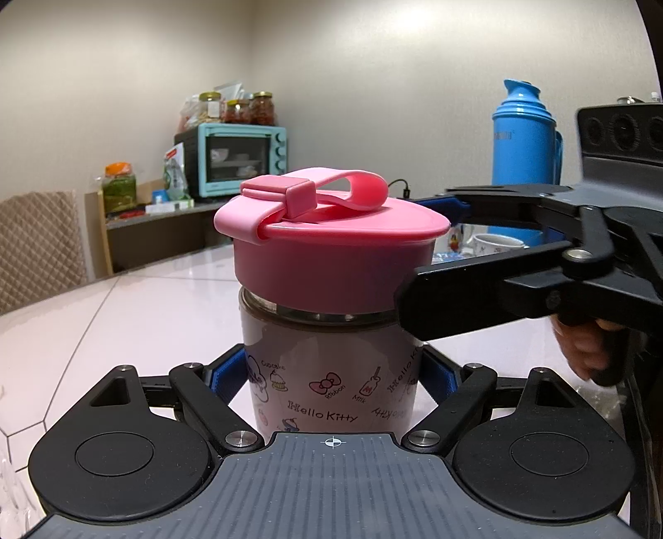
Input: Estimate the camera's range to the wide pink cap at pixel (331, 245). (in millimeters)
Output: 83 mm
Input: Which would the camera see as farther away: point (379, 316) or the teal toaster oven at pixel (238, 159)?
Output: the teal toaster oven at pixel (238, 159)
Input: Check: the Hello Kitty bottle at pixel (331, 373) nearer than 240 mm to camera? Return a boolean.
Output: true
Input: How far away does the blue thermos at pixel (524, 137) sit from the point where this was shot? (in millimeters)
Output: 395 mm
